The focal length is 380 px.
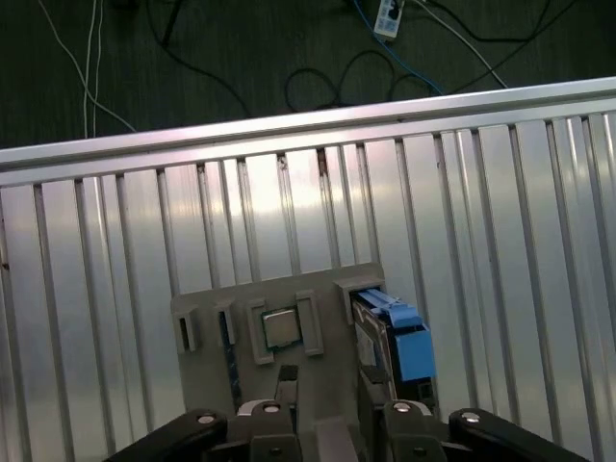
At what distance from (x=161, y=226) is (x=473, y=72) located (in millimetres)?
1250

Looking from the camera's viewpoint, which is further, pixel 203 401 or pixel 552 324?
pixel 552 324

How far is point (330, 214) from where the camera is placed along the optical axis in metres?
0.387

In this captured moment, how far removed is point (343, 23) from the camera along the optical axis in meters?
1.245

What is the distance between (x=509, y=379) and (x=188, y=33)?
1.300 meters

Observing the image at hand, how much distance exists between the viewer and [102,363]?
36.9 cm

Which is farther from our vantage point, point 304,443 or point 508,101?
point 508,101

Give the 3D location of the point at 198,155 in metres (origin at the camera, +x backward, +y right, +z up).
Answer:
(-0.377, -0.106, 0.079)

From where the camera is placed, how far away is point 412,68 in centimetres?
125.2

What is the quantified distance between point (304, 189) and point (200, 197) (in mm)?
104

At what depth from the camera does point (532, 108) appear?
1.284 feet

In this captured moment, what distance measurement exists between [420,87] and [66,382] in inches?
49.06

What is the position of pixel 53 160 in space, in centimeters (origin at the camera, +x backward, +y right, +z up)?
(-37.3, -24.9, 7.4)

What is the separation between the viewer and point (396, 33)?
123.8 cm

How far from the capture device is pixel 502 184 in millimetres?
389

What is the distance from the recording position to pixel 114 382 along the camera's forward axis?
0.367 meters

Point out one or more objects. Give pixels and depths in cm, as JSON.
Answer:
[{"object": "processor chip", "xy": [281, 330], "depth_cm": 35.8}]

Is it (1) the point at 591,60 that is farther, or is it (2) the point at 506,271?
(1) the point at 591,60
